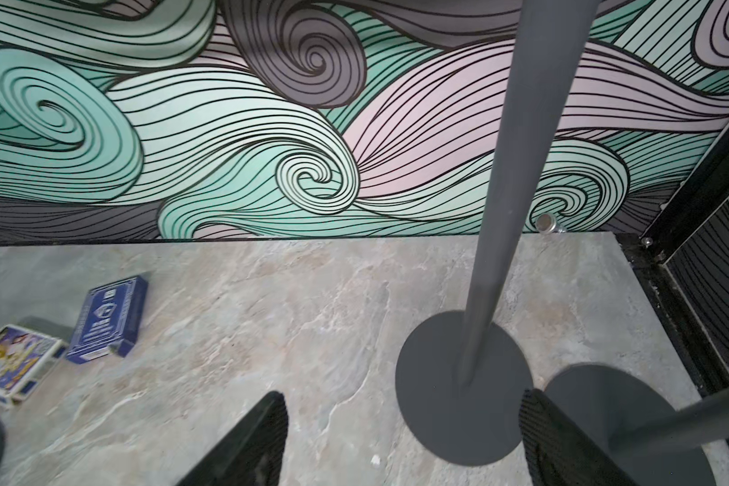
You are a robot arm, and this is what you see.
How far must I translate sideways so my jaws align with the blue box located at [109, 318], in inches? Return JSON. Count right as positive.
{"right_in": -13.9}
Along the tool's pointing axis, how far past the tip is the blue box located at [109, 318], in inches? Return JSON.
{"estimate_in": 8.7}
